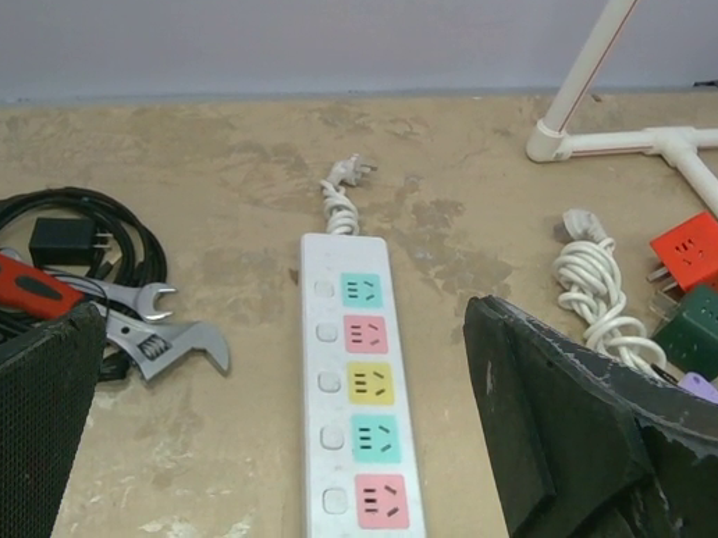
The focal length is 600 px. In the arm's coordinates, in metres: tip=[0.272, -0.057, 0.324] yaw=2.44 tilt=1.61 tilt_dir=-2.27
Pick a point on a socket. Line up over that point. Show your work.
Socket: at (383, 510)
Going straight down, the gripper lands: below the image
Gap right in the image: about 0.084 m
Gap up in the image: about 0.042 m
Image right, in the arm's axes = (cos(yaw), sin(yaw)) = (cos(2.44), sin(2.44)) = (-0.764, 0.645)
Image up, in the arm's axes = (-sin(yaw), cos(yaw)) = (-0.645, -0.764)
Move = gap right * image right + gap up * image up = 0.084 * (-0.764, 0.645) + 0.042 * (-0.645, -0.764) = (-0.091, 0.022) m
New position = tip + move = (0.272, -0.057) + (-0.091, 0.022) = (0.181, -0.035) m
Length of the move = sqrt((-0.091)^2 + 0.022^2) = 0.094 m
Lined up to begin with (within 0.02 m)? 0.094 >= 0.02, so no
